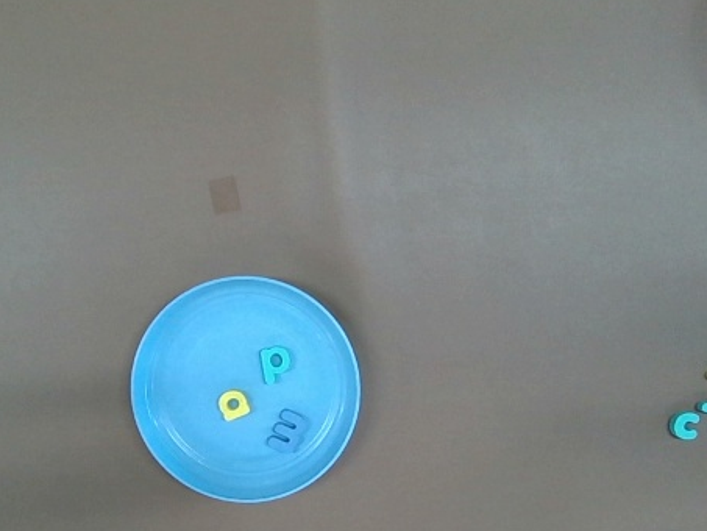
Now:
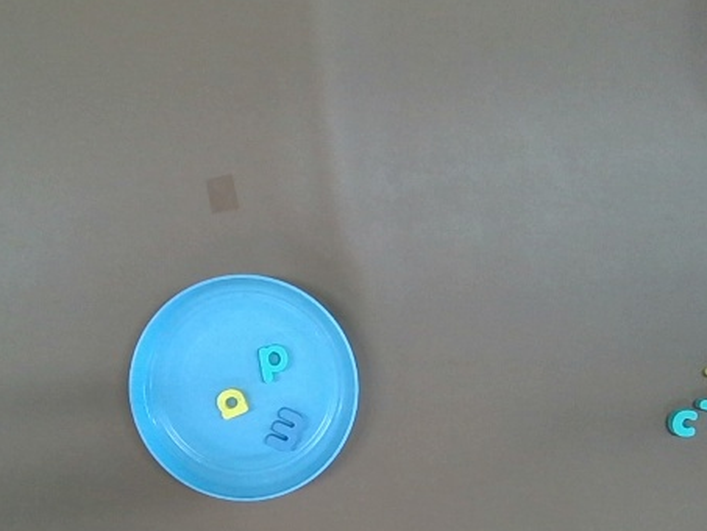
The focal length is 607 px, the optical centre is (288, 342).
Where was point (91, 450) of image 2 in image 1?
[92, 451]
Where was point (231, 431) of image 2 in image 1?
[233, 433]
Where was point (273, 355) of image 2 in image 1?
[275, 356]
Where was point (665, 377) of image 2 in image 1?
[667, 379]
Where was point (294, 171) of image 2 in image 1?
[296, 172]
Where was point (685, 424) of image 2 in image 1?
[687, 426]
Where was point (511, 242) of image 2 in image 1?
[513, 245]
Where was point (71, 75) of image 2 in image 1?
[73, 76]
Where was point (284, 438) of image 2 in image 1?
[286, 439]
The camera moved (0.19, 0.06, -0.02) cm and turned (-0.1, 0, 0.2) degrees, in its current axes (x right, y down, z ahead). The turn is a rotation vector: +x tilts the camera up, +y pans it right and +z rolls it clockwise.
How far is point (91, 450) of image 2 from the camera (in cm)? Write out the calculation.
Match in image 1: (92, 451)
Lens distortion: small
Without the rotation = (92, 451) rotated by (0.1, 0, -0.2) degrees = (92, 451)
Disparity in x = 92 - 91 = 1 px, too small to triangulate
Estimated depth ~ 55.4 cm
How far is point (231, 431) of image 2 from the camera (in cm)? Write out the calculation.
Match in image 1: (233, 433)
Lens distortion: small
Without the rotation = (233, 433) rotated by (0.1, 0, -0.2) degrees = (233, 432)
Disparity in x = 233 - 231 = 2 px, too small to triangulate
Estimated depth ~ 54.5 cm
